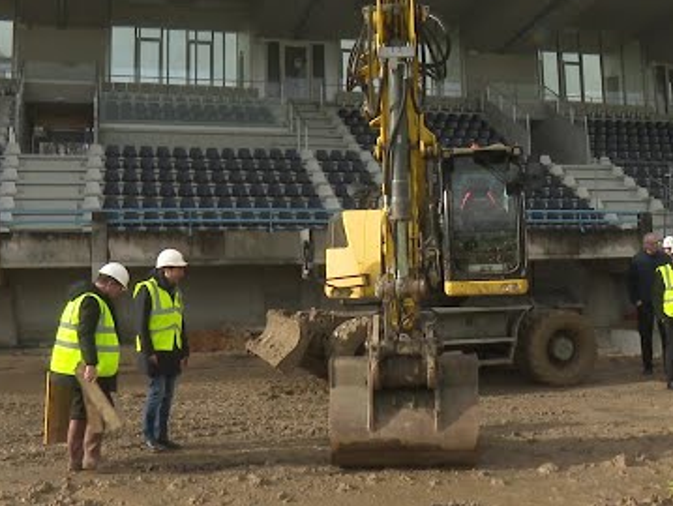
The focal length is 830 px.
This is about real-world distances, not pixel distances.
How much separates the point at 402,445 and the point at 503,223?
4293 mm

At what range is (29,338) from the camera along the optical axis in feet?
51.7

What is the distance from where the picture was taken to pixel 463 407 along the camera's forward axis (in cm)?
620

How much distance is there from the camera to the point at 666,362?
10193 millimetres

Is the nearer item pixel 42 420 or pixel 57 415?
pixel 57 415

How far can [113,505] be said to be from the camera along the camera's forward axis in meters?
5.55

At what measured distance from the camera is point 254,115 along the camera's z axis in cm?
2365

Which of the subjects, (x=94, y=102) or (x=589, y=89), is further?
(x=589, y=89)

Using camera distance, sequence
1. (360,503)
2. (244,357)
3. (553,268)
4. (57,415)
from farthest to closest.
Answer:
1. (553,268)
2. (244,357)
3. (57,415)
4. (360,503)

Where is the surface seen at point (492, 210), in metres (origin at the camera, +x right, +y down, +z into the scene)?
(1.85, -0.50, 9.72)

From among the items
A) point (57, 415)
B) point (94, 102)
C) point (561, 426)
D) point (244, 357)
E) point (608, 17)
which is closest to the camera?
point (57, 415)

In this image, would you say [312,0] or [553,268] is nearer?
[553,268]

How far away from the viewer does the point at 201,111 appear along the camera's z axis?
2320 centimetres

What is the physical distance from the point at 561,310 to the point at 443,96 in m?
16.7

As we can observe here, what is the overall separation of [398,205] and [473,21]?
2127 cm

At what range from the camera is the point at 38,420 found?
8.63 metres

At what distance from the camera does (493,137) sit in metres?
25.1

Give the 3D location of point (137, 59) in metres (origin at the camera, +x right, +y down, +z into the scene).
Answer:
(-5.95, -5.81, 24.59)

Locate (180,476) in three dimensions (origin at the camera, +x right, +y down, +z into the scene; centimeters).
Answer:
(-113, 162, 624)

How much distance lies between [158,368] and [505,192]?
4.68 meters

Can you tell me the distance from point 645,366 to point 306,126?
1407 cm

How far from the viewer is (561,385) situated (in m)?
10.6

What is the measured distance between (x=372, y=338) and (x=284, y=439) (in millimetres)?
1657
